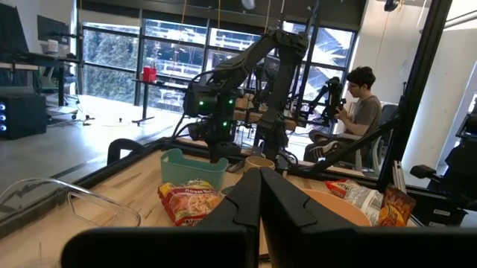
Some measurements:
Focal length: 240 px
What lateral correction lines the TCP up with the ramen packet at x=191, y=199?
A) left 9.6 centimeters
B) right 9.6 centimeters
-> A
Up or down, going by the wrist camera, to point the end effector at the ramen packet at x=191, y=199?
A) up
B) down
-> B
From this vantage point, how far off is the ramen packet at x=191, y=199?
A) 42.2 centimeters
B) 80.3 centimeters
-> A
